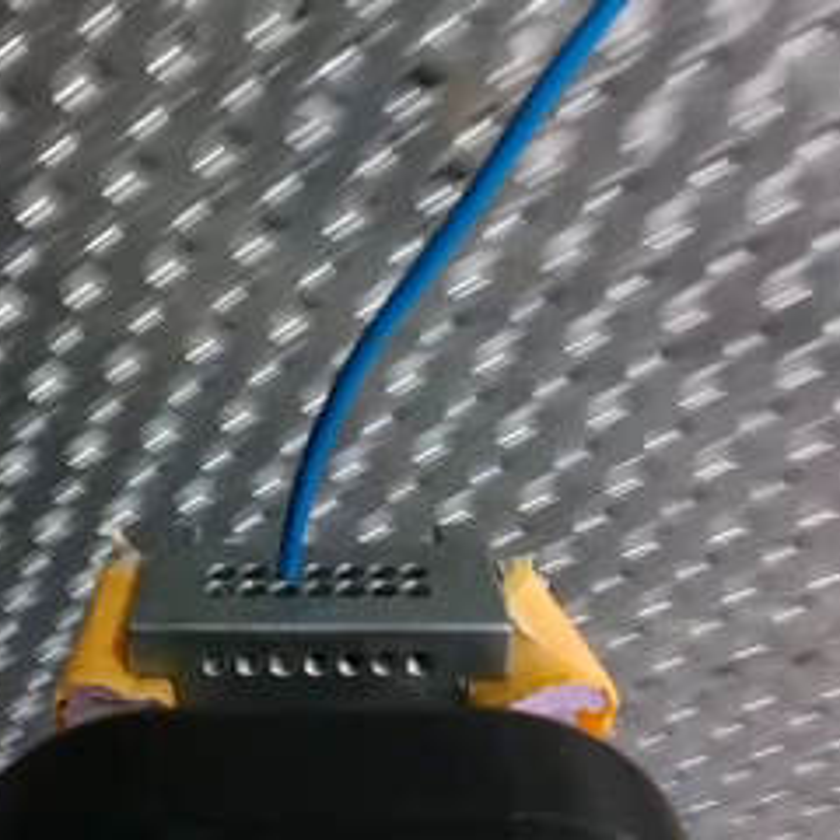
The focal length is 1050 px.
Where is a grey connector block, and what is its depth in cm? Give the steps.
Position in the image: (369, 638)
Edges: (131, 619), (505, 619)
Size in the image = 505 − 131 = 374 px
Actual size ≈ 4.0 cm
Distance = focal length × actual size ÷ size in the image = 1050 × 4.0 ÷ 374 = 11.2 cm
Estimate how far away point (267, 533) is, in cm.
26.3
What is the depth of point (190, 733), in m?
0.085
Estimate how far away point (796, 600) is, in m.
0.260
